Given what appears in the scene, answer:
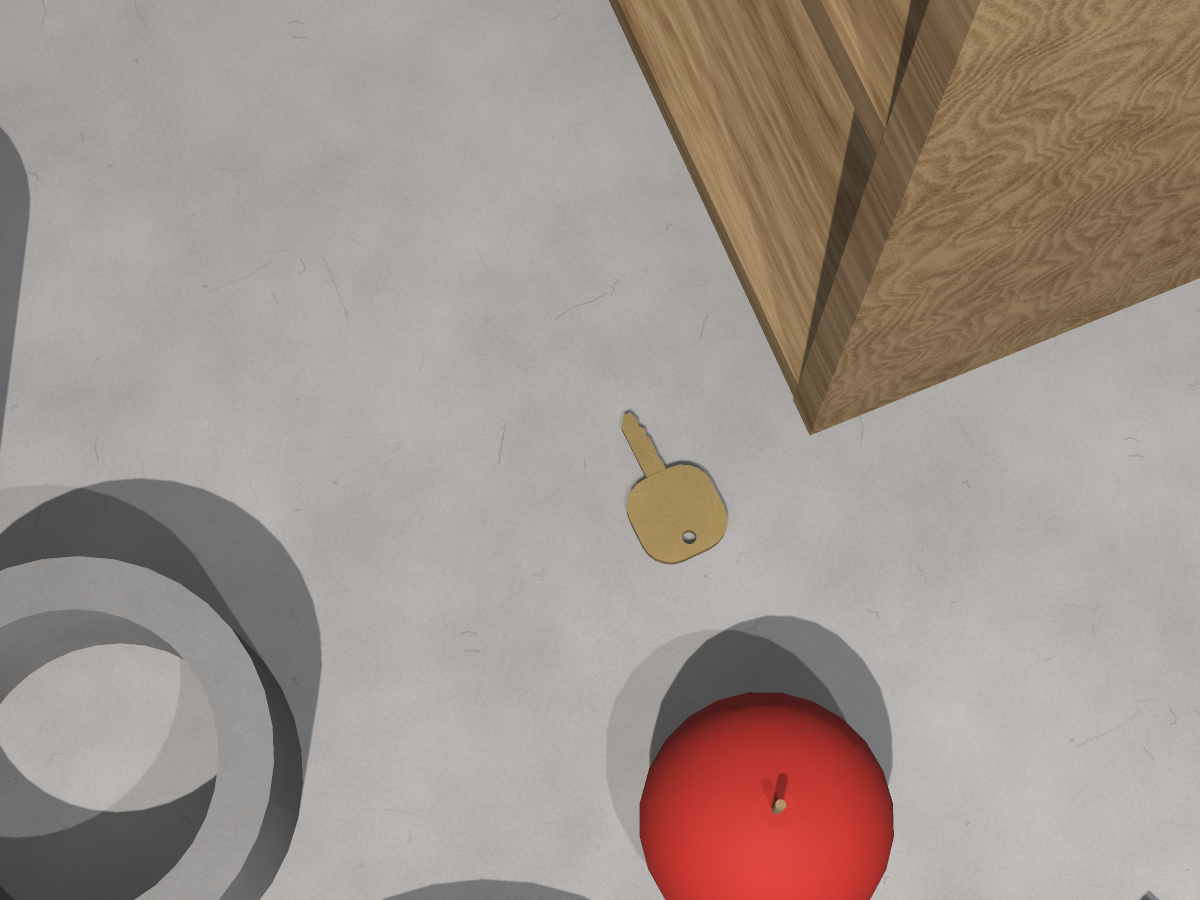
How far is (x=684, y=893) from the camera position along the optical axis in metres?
0.456

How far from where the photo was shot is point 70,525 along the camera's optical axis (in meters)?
0.525

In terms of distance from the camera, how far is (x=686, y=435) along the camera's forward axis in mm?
533

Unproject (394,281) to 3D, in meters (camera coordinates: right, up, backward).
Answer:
(-0.059, 0.049, -0.545)

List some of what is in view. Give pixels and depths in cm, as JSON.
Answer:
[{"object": "key", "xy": [671, 503], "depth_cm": 52.4}]

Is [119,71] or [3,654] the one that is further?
[119,71]

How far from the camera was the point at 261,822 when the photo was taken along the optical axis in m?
0.455

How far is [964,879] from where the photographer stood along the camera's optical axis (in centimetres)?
49.9

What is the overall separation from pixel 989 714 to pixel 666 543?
0.099 meters

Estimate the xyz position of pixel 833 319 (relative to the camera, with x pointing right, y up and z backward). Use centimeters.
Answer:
(5.7, 3.2, -46.0)

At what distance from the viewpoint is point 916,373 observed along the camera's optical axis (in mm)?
515

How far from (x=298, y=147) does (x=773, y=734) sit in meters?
0.229

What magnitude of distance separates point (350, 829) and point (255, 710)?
0.187 feet

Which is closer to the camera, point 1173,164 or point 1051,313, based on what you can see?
point 1173,164

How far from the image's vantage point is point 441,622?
518mm

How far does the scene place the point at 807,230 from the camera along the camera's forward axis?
0.538 meters

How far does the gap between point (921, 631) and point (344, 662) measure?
0.158 metres
